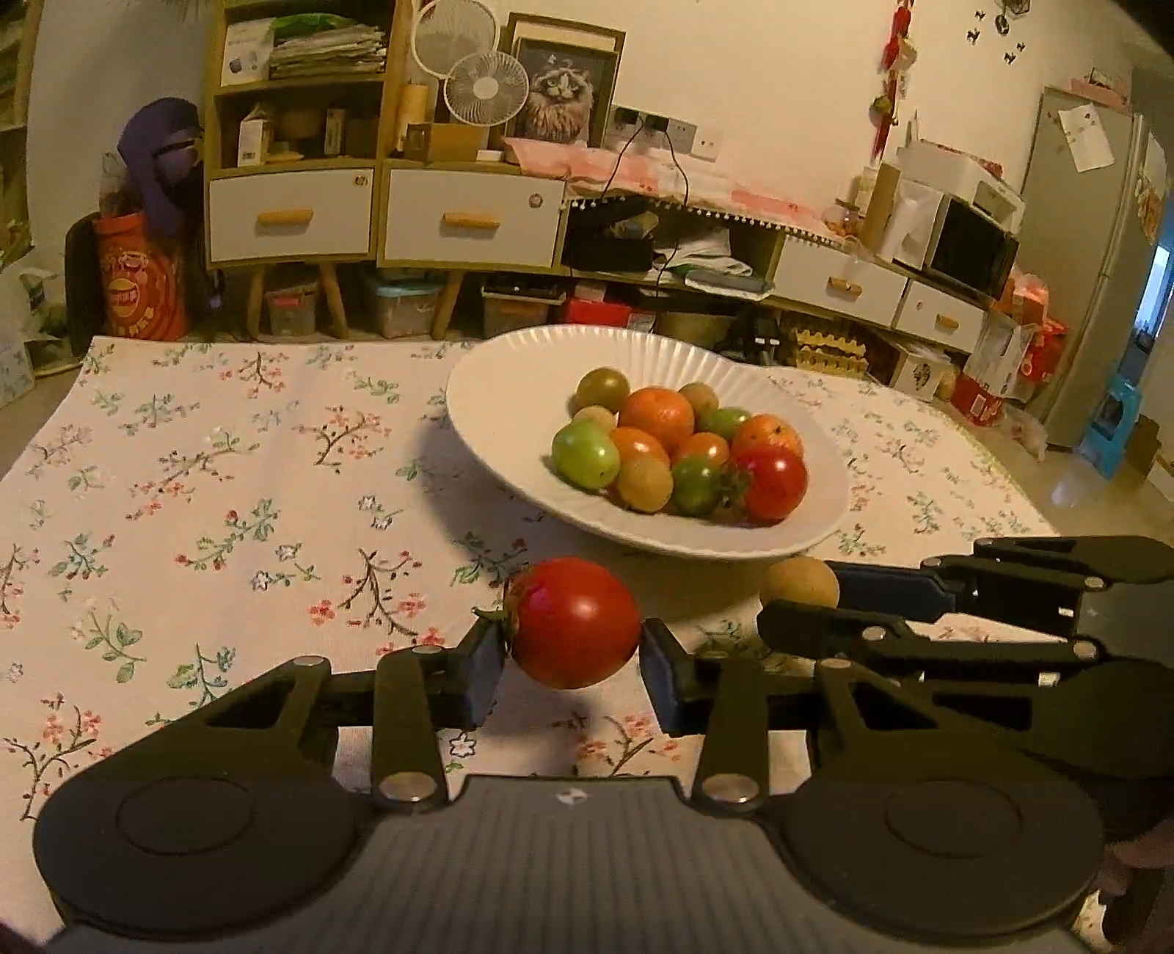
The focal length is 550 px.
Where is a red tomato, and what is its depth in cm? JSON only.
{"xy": [577, 623], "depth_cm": 13.7}
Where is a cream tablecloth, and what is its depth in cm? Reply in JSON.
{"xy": [221, 499], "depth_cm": 22.1}
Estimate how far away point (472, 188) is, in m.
0.942
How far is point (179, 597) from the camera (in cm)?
17.5
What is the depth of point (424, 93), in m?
0.910
